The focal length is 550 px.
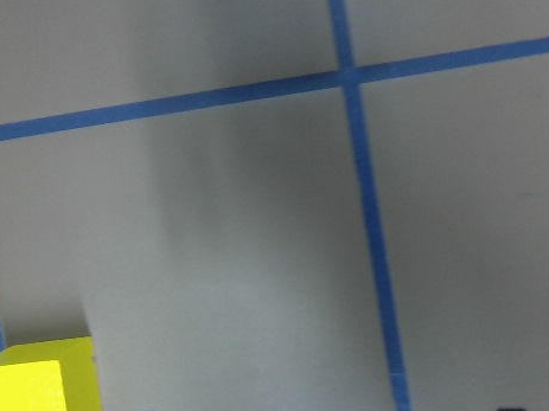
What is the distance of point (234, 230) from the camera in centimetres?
33.1

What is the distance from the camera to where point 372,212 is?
32.8 centimetres

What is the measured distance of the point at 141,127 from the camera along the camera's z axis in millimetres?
332

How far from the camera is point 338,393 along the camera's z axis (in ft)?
1.078

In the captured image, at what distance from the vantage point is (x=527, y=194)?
0.325m

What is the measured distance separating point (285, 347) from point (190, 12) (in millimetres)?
209

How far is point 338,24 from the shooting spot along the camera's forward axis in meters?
0.329

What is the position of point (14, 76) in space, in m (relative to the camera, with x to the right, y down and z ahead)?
(-0.156, -0.077, 0.334)

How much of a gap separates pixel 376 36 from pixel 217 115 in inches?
4.14

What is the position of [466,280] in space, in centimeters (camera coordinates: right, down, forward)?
(11.5, 4.5, 32.6)

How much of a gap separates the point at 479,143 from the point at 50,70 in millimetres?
259

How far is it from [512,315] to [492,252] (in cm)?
4.0

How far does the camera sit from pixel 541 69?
1.067 feet

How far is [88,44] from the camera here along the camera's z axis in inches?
13.11

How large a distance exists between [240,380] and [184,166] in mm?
134

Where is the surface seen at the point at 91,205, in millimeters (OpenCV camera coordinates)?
(-110, 0, 333)

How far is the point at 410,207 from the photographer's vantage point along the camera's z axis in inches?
12.89

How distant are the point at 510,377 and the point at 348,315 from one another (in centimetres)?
10.4
